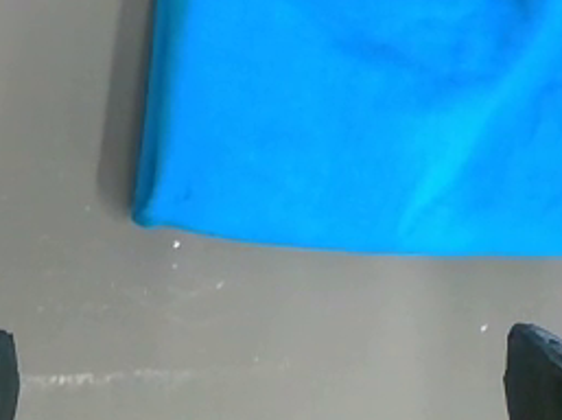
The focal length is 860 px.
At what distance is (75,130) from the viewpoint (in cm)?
24.5

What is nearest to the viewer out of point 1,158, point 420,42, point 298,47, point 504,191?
point 1,158

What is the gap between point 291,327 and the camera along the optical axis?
0.294m

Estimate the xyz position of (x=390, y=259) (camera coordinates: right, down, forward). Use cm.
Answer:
(4.0, 1.8, 31.8)

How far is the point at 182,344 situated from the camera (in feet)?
0.885

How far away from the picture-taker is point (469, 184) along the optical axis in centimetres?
31.8

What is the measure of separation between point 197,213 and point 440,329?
0.130m

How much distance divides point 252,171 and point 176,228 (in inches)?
1.21

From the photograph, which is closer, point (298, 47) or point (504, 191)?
point (298, 47)

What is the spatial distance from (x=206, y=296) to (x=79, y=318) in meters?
0.043

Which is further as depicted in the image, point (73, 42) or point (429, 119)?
point (429, 119)

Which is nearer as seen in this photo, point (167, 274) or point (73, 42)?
point (73, 42)

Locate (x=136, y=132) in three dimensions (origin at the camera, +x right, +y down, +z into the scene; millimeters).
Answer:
(-44, -23, 256)

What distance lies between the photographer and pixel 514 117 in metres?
0.324

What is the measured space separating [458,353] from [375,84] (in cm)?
12.4

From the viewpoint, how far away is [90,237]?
25.0cm

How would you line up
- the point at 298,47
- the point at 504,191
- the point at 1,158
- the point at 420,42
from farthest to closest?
the point at 504,191 → the point at 420,42 → the point at 298,47 → the point at 1,158

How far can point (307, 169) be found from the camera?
0.269m

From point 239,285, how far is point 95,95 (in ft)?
0.256

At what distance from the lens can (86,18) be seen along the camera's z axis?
0.804 ft

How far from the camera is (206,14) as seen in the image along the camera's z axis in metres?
0.246

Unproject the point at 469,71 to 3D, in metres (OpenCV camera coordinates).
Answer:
(0.065, -0.048, 0.302)

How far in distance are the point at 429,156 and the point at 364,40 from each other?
0.050 metres
